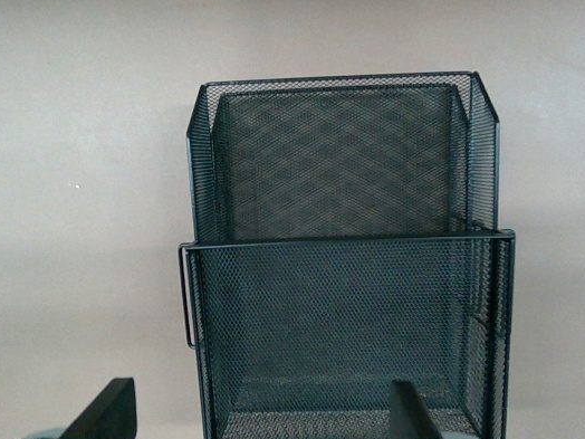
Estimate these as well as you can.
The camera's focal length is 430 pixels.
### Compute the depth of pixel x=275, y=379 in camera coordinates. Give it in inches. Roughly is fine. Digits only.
19

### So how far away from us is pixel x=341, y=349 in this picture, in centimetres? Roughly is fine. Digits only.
47

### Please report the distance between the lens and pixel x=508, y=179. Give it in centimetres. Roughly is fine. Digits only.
46

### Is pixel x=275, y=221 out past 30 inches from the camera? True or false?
false

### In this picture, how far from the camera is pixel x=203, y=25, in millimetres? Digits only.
455

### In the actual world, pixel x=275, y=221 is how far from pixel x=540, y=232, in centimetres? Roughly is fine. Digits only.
29

